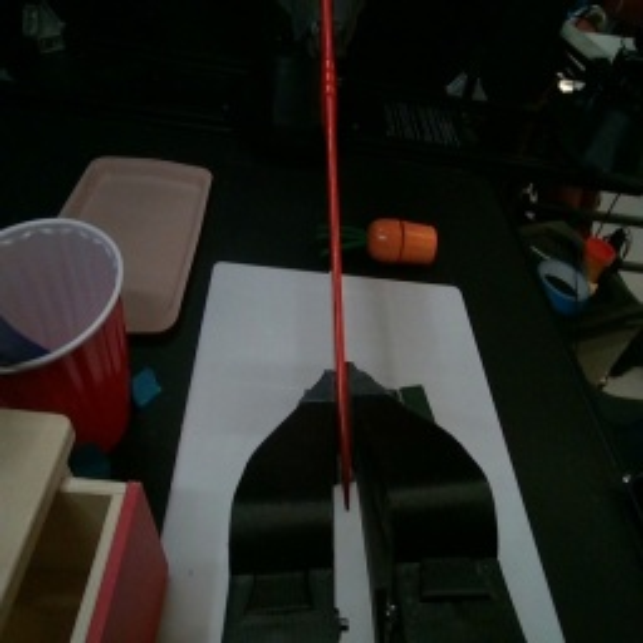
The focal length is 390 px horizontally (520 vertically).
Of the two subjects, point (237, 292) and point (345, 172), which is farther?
point (345, 172)

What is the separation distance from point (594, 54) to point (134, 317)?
803mm

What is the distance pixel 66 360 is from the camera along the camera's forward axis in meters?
0.211

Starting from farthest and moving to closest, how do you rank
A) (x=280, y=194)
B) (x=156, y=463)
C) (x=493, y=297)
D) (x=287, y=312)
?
(x=280, y=194) > (x=493, y=297) > (x=287, y=312) > (x=156, y=463)

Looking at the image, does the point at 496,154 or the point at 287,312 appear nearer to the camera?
the point at 287,312

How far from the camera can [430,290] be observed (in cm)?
41.6

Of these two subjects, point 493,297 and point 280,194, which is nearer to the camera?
point 493,297

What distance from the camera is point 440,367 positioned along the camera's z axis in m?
0.359

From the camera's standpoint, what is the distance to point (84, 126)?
503 mm

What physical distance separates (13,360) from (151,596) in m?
0.118

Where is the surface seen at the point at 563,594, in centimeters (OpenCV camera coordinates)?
(16.8, 13.8, 26.6)

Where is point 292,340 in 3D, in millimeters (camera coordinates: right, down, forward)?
(-27, 8, 355)

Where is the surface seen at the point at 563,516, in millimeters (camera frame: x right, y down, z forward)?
(188, 109, 297)

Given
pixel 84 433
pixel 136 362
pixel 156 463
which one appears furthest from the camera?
pixel 136 362

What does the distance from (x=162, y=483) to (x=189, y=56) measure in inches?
21.63

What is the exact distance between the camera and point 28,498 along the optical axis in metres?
0.161

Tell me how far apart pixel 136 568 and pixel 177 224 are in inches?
11.83

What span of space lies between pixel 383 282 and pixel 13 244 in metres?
0.311

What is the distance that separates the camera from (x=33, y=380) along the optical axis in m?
0.206

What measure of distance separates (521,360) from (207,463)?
0.986ft

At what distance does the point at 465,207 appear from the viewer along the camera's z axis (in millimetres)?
515

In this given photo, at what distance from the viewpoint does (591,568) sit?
10.95 inches

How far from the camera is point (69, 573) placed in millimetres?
216
